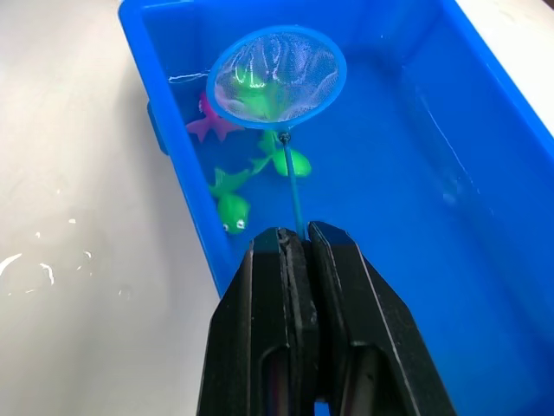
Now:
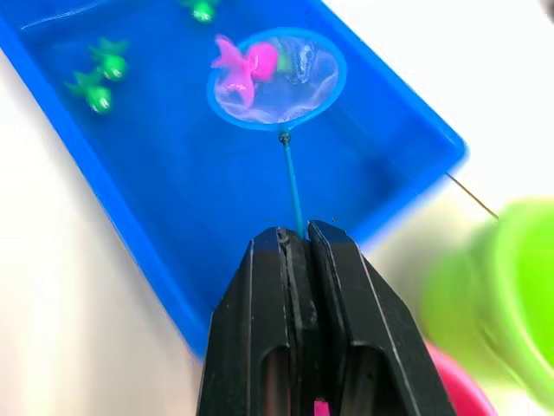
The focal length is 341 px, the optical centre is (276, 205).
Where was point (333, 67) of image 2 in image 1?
moved
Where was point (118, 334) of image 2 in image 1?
out of view
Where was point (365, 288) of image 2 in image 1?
on the gripper
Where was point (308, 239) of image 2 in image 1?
on the gripper
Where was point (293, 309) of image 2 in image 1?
on the gripper
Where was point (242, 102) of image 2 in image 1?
moved
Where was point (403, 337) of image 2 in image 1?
on the gripper
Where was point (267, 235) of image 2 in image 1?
on the gripper
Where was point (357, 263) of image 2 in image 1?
on the gripper
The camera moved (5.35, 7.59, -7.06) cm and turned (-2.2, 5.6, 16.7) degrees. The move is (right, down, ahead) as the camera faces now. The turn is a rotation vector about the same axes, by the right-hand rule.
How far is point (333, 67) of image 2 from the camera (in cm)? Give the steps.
Match in image 1: it moved, so can't triangulate
Depth by eye: about 17.9 cm
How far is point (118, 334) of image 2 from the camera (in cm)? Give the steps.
Match in image 1: out of view, so can't triangulate
Depth by eye: about 18.8 cm
